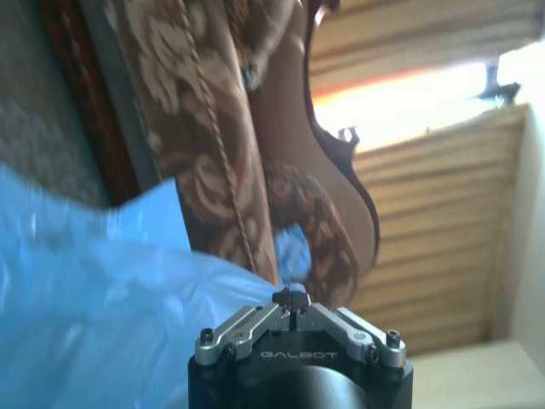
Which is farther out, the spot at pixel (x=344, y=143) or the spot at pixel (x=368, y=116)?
the spot at pixel (x=368, y=116)
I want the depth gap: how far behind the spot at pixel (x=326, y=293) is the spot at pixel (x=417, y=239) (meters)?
about 0.98 metres
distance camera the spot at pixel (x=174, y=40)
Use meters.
about 0.55 metres
